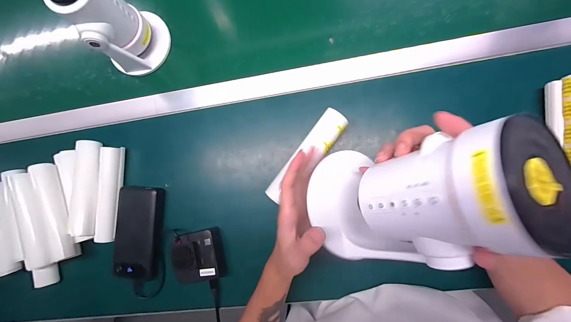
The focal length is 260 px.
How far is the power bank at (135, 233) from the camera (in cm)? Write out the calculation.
Opposite edges: (143, 186), (134, 279)
True size ≈ 16.5 cm
Size in pixels = √((143 - 134)² + (279 - 186)²) = 93 px
Distance = focal length · true size / size in pixels = 260 · 16.5 / 93 = 46.1 cm
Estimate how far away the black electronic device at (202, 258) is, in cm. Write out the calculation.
Opposite edges: (171, 261), (223, 251)
True size ≈ 8.8 cm
Size in pixels = √((223 - 171)² + (261 - 251)²) = 53 px
Distance = focal length · true size / size in pixels = 260 · 8.8 / 53 = 43.2 cm
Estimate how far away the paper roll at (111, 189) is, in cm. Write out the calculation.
Opposite edges: (113, 147), (106, 242)
True size ≈ 16.8 cm
Size in pixels = √((113 - 106)² + (242 - 147)²) = 95 px
Distance = focal length · true size / size in pixels = 260 · 16.8 / 95 = 46.0 cm
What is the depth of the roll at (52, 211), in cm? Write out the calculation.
Opposite edges: (39, 163), (68, 258)
True size ≈ 16.8 cm
Size in pixels = √((68 - 39)² + (258 - 163)²) = 99 px
Distance = focal length · true size / size in pixels = 260 · 16.8 / 99 = 44.1 cm
